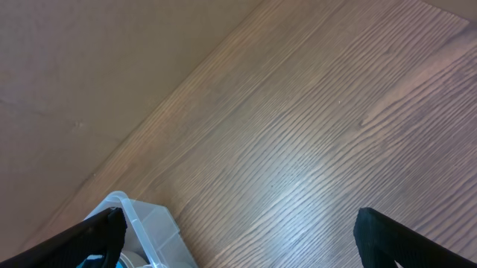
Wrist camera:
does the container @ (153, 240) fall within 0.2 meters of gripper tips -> Nope
